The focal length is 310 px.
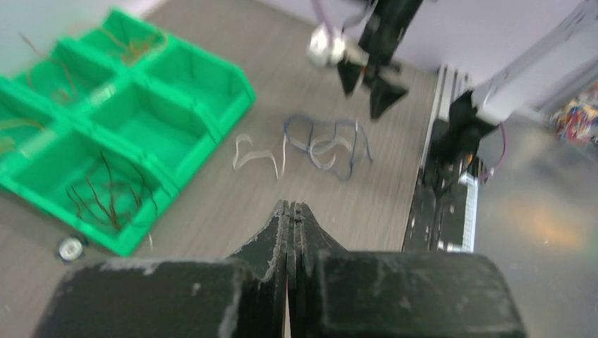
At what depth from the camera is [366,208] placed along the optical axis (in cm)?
55.8

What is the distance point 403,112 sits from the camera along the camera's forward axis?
2.325 ft

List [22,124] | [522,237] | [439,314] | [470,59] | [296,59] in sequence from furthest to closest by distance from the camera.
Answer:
1. [470,59]
2. [296,59]
3. [522,237]
4. [22,124]
5. [439,314]

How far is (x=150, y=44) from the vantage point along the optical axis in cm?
58.9

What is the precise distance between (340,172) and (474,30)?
20.01 inches

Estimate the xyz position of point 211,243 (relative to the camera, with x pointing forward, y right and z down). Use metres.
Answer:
(0.472, -0.136, 0.115)

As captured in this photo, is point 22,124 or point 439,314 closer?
point 439,314

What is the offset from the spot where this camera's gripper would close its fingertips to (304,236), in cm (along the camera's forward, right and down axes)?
(-5.2, 0.5, 0.3)

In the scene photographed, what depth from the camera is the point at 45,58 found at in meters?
0.541

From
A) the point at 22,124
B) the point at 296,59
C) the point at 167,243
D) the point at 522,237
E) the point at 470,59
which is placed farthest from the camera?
the point at 470,59

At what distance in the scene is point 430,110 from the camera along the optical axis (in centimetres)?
73.0

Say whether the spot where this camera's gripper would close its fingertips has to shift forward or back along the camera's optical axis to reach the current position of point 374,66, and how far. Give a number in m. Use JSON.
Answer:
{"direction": "forward", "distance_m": 0.286}

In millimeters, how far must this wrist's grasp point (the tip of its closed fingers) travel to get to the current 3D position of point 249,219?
369

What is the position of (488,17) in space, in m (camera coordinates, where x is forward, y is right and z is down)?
(0.700, 0.440, -0.353)

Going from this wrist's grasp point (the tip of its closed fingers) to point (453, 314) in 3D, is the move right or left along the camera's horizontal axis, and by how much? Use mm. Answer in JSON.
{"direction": "right", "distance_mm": 19}

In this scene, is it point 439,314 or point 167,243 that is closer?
point 439,314

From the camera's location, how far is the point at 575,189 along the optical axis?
2.234 feet

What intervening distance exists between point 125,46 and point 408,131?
2.057 ft

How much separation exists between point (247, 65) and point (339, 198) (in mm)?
372

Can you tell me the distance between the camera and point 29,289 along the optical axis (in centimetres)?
39.8

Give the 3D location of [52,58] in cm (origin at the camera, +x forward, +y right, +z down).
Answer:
(54.5, -44.5, -20.2)

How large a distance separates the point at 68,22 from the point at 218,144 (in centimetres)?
38.6

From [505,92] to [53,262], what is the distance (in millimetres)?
718

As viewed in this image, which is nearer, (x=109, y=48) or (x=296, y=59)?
(x=109, y=48)

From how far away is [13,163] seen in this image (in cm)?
39.8

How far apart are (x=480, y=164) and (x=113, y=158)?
0.710m

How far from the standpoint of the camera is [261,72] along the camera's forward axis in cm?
68.6
